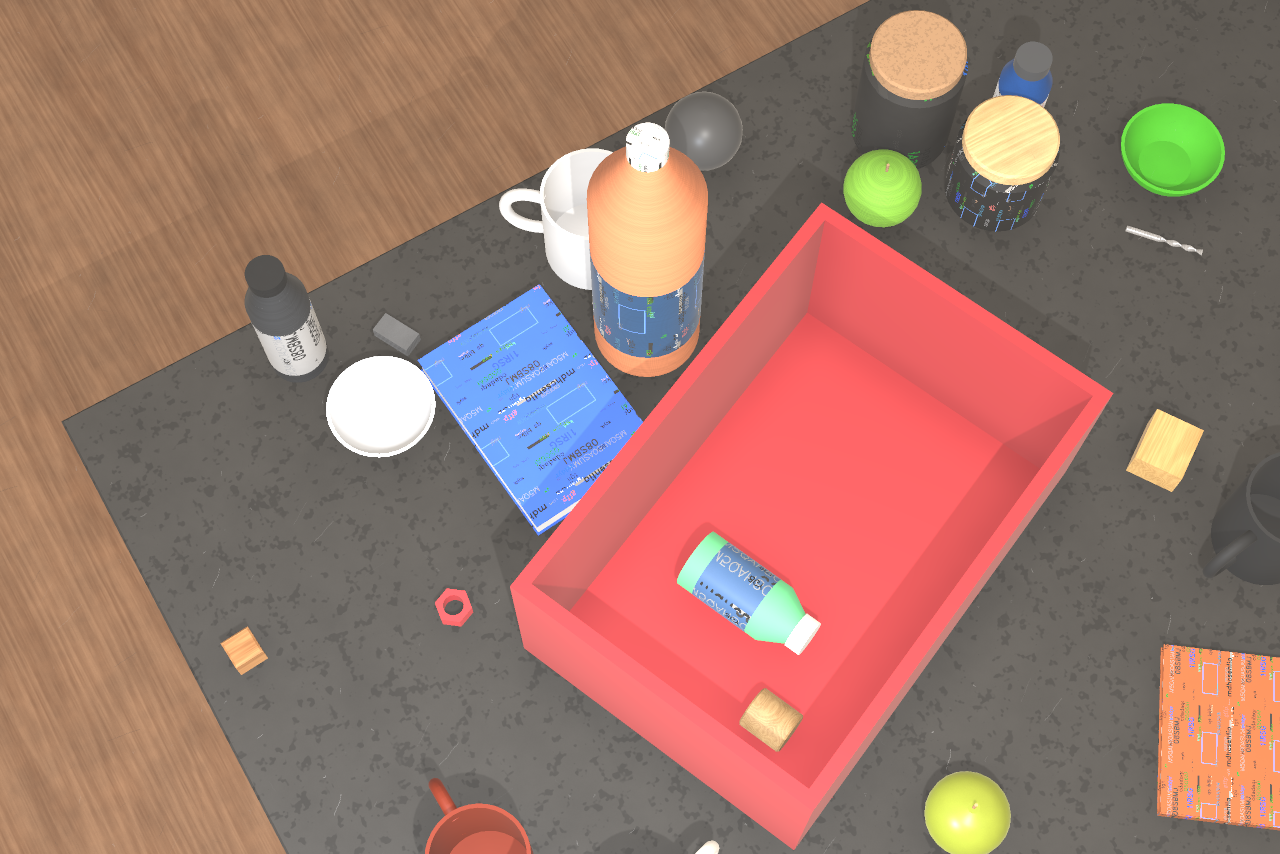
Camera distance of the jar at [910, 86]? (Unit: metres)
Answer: 1.52 meters
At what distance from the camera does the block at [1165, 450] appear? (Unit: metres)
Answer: 1.51 meters
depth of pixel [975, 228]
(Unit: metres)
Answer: 1.62 meters
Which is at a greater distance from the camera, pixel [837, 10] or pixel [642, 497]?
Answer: pixel [837, 10]
